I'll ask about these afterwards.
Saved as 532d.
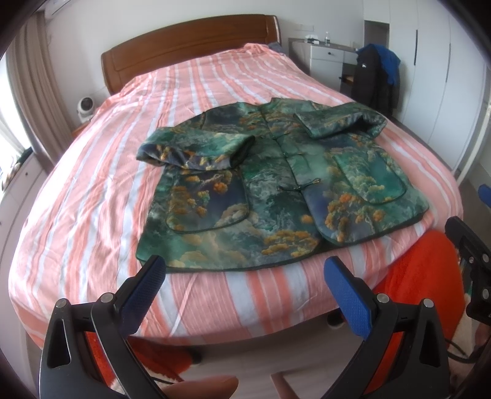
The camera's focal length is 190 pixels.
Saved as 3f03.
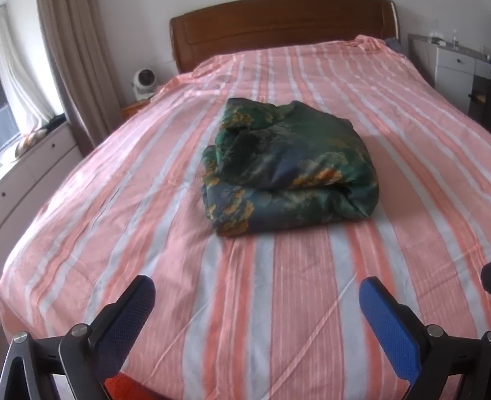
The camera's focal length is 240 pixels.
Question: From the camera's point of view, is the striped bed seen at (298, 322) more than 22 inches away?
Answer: no

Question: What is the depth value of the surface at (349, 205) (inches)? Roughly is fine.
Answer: Maybe 16 inches.

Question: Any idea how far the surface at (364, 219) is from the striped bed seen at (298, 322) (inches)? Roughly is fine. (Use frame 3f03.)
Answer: Straight line: 9 inches.

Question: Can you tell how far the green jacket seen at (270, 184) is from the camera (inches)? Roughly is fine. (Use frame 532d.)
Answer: Depth: 13 inches.

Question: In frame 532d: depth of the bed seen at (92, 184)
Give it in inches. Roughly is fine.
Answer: The camera is 17 inches from the bed seen at (92, 184).

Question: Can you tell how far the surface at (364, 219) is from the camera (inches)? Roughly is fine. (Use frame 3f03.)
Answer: I'd estimate 16 inches.

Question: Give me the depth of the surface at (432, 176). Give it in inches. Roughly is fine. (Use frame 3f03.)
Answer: Around 18 inches.

